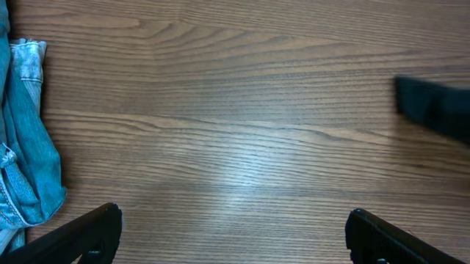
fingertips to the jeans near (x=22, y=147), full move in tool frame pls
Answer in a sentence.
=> The gripper should go 18.8 cm to the left, 3.1 cm down and 11.0 cm forward.
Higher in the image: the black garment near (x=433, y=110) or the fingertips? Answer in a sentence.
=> The black garment near (x=433, y=110) is higher in the image.
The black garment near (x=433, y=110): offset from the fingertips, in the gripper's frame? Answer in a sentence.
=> Move the gripper 23.9 cm to the right, 2.9 cm down and 19.8 cm forward.
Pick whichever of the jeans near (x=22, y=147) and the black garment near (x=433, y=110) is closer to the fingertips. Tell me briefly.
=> It's the jeans that's closer.
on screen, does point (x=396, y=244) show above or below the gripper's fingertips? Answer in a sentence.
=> In the 2D image, point (x=396, y=244) is below the gripper's fingertips.
